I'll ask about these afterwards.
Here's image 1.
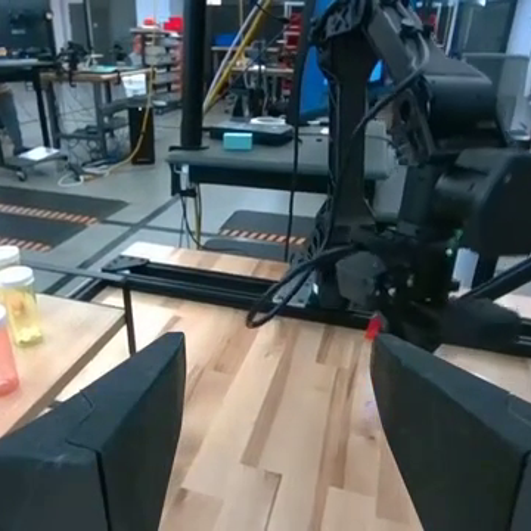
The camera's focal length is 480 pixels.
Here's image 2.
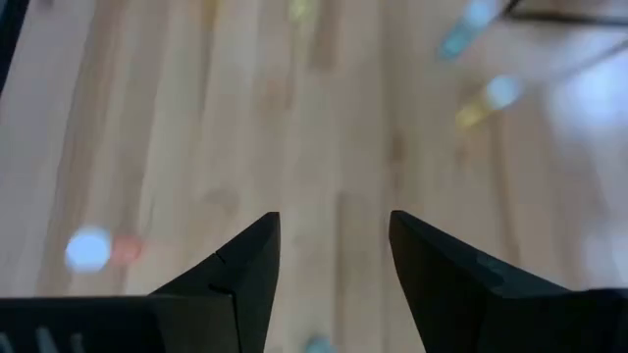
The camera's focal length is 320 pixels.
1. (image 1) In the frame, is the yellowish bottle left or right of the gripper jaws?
left
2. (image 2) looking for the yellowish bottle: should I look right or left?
right
